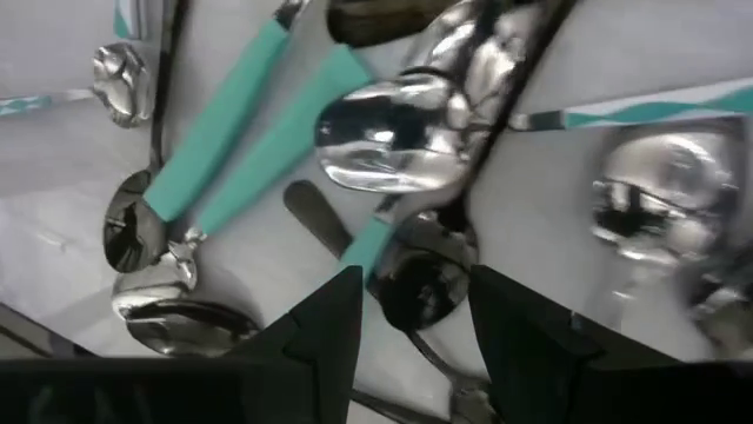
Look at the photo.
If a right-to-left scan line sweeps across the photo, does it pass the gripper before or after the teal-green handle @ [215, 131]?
before
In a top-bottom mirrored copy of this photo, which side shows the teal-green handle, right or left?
left
